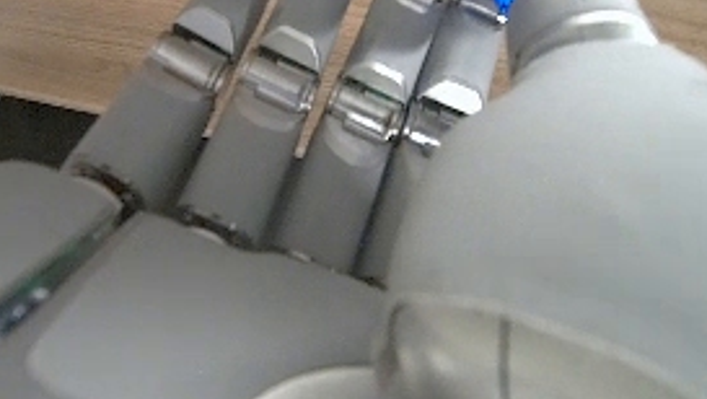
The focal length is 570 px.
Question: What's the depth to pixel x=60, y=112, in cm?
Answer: about 57.3 centimetres

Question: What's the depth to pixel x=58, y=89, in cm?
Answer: about 51.0 centimetres

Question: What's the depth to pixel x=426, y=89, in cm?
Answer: about 11.7 centimetres

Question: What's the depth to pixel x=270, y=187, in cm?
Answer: about 10.5 centimetres

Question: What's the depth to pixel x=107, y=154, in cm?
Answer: about 9.4 centimetres

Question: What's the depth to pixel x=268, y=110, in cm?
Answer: about 11.0 centimetres

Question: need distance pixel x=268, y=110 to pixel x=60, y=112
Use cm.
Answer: about 54.7 centimetres

